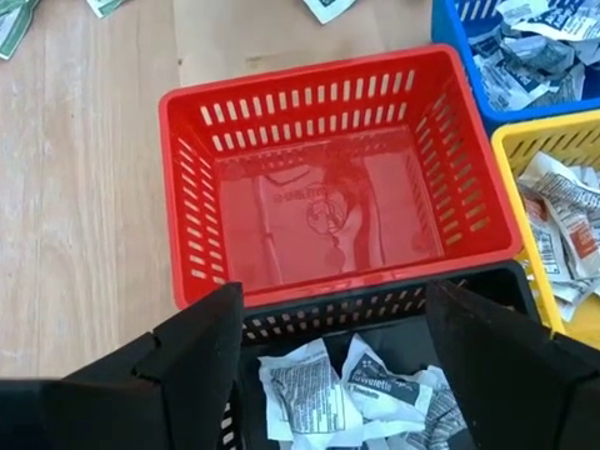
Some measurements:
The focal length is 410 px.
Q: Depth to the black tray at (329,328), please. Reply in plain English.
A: Estimated at 216 mm.
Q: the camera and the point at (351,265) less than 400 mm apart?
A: yes
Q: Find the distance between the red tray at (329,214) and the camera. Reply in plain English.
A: Around 239 mm.
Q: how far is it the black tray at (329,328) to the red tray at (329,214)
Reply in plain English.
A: Somewhere around 65 mm.
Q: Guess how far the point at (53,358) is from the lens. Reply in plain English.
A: 221 mm from the camera.
